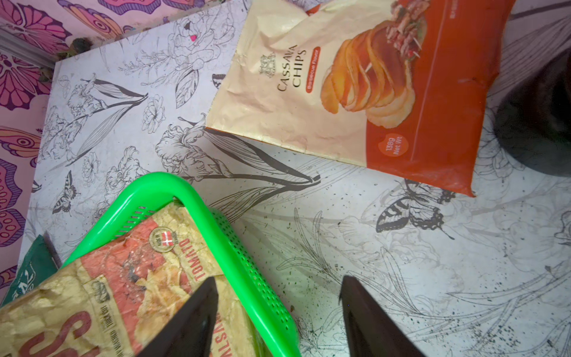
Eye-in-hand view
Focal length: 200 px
> what depth is the orange bag at (359, 82) at
Round it. Tell me briefly.
9 inches.
> left/right + up/down from the tool axis to the orange bag at (359, 82)
Round it. Answer in a sentence.
Move 3 inches right and 3 inches up to align with the orange bag at (359, 82).
> Check the distance from my fingertips to the basket at (151, 191). Round it. Tell me briefly.
Approximately 7 inches.
